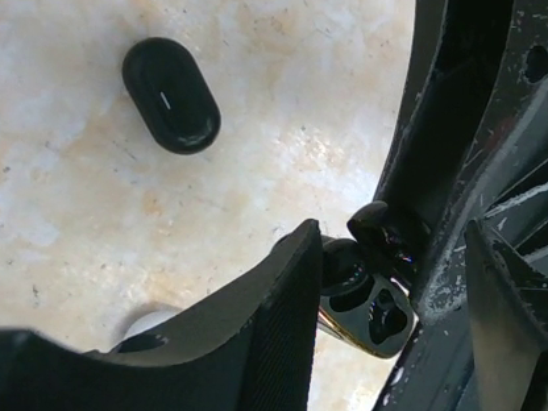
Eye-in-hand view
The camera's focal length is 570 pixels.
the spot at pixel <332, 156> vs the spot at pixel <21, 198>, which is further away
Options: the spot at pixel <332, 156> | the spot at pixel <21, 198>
the spot at pixel <332, 156>
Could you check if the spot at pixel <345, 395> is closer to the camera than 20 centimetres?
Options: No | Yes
No
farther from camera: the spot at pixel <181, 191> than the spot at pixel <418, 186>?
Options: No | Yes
Yes
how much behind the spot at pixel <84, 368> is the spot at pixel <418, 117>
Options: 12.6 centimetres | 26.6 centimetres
12.6 centimetres
